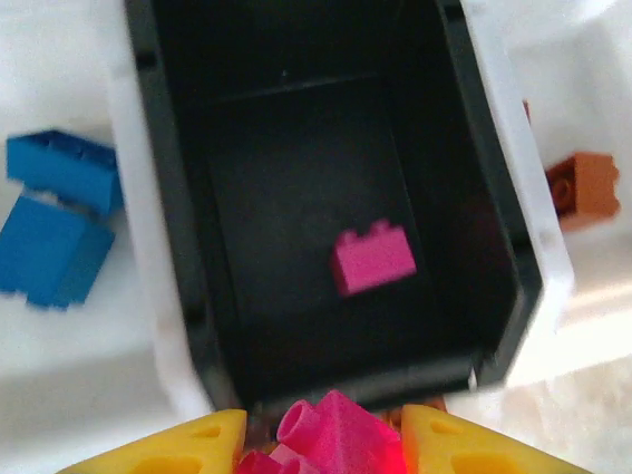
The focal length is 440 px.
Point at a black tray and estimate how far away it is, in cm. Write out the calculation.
Pixel: (470, 167)
Opposite edges: (165, 221), (504, 158)
Size in pixels = sqrt((504 - 165)**2 + (221 - 158)**2) = 345 px
Actual size ~ 11.9 cm
Distance from the camera = focal length * actual size / size in pixels = 440 * 11.9 / 345 = 15.2 cm
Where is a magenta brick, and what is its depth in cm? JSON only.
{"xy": [337, 447], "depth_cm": 7.3}
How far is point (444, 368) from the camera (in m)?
0.181
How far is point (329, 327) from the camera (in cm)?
21.7
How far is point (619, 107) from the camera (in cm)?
23.4
